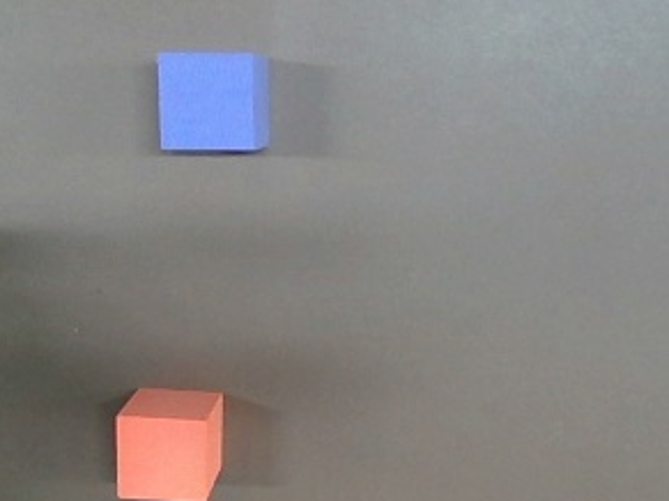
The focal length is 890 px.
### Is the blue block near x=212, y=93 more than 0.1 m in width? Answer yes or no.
no

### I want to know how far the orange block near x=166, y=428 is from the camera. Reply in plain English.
The camera is 0.601 m from the orange block near x=166, y=428.

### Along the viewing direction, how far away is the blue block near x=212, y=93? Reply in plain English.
I'd say 0.553 m.

